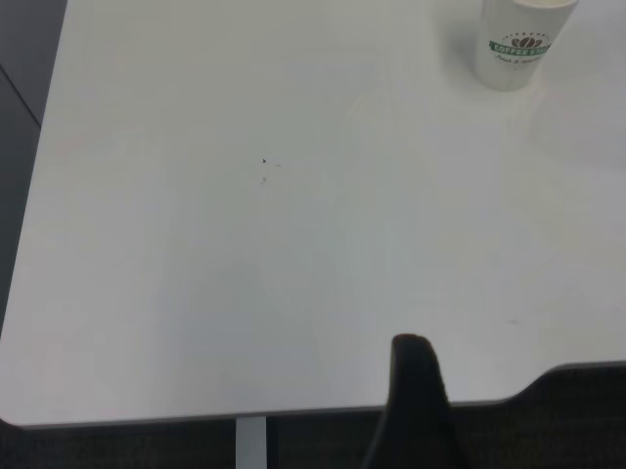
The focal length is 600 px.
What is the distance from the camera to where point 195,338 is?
49.0 cm

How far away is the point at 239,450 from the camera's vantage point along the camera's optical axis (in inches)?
45.21

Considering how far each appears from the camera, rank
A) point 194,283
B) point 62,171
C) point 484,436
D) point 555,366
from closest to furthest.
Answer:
point 555,366
point 194,283
point 62,171
point 484,436

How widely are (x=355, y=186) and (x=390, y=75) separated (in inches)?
5.32

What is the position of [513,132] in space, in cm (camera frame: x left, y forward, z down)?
(-18.3, 57.2, -10.4)

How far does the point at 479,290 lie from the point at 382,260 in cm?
8.4

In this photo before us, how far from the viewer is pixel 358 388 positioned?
0.469 meters

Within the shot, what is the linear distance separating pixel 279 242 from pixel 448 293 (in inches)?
5.96

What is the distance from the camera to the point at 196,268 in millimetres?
518

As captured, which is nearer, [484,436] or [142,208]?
[142,208]

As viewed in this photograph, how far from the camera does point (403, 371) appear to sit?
0.108 metres

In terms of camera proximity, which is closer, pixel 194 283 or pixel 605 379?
pixel 194 283

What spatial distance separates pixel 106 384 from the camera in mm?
476

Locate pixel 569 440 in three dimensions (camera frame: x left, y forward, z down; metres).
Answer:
(-0.502, 1.216, 0.400)

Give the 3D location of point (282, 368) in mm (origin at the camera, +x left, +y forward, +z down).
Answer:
(30, 477, 102)

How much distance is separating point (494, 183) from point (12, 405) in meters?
0.444

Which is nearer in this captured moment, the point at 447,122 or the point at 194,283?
the point at 194,283

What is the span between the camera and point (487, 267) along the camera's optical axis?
51.1cm

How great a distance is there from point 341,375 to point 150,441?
0.888 metres

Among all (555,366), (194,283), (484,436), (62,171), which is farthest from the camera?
(484,436)

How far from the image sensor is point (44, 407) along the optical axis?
46.9 cm

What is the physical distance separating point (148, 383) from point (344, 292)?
0.173 m

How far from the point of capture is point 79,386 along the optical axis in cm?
47.6
